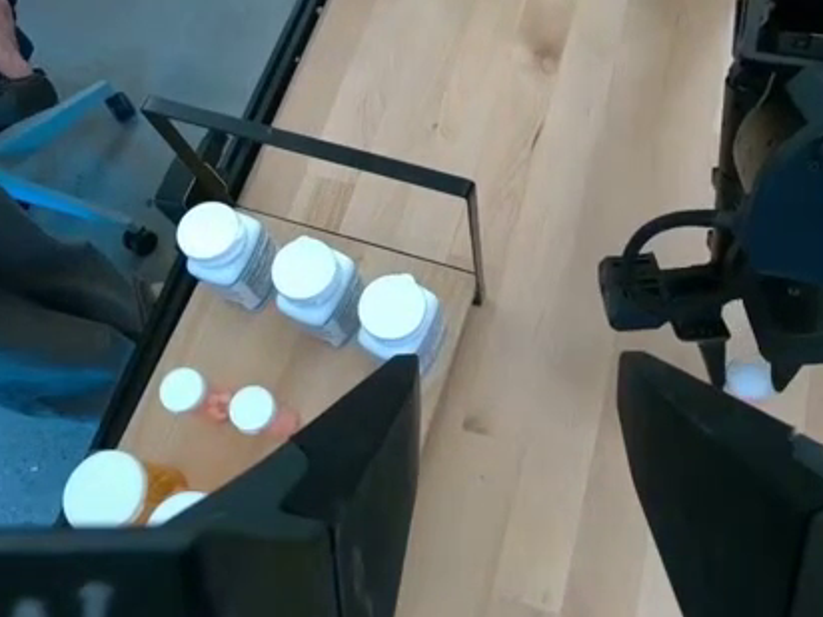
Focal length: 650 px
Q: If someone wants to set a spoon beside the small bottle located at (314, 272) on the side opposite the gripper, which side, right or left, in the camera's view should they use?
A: left
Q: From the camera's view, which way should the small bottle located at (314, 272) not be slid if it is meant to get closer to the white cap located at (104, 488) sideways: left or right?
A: right
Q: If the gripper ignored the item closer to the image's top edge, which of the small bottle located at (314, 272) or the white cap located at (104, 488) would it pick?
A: the white cap
